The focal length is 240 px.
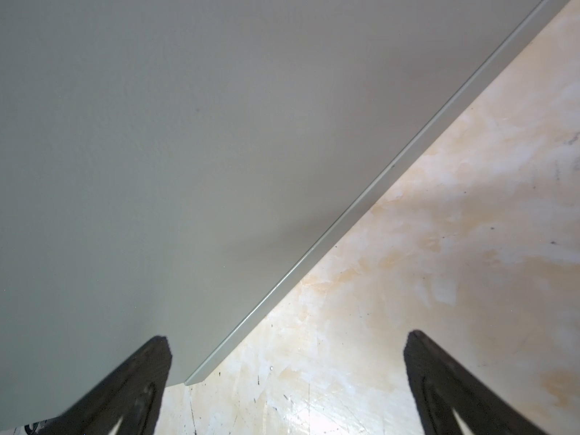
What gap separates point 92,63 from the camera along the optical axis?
0.06 meters

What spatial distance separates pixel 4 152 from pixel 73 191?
18 millimetres

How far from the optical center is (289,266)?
191 millimetres

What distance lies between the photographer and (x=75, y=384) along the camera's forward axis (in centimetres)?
15.2

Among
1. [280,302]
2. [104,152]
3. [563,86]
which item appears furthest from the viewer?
[280,302]

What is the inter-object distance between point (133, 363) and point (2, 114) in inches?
2.91

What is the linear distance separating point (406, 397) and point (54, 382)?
0.667ft

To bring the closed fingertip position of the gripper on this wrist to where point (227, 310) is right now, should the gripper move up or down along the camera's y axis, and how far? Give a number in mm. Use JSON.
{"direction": "down", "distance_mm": 20}

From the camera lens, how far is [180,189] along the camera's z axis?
10.0 cm

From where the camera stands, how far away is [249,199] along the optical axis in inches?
4.85

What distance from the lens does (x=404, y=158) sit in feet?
0.56

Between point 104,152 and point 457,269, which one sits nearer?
point 104,152

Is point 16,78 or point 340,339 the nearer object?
point 16,78

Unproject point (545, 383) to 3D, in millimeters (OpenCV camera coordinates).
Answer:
(120, 73, 120)

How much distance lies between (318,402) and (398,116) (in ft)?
0.61

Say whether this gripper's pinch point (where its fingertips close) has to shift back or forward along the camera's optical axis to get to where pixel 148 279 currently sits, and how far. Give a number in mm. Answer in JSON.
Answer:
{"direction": "forward", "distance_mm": 28}

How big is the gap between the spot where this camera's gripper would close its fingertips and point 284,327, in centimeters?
12.0

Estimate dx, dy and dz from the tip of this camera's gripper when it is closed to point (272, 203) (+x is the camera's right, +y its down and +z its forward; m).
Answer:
(-0.007, -0.054, 0.037)

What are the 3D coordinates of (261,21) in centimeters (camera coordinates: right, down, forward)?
(-0.9, -5.8, 7.5)

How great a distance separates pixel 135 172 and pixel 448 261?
17.2 cm

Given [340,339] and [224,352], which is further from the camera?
[224,352]

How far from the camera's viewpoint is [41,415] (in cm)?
15.5

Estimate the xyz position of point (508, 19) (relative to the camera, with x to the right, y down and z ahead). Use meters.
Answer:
(0.122, -0.103, 0.133)

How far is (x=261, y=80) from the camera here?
0.09 m

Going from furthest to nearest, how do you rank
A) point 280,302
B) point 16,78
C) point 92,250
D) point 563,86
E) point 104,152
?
point 280,302 > point 563,86 > point 92,250 > point 104,152 > point 16,78

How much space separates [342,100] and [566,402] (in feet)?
0.53

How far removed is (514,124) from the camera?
0.486 ft
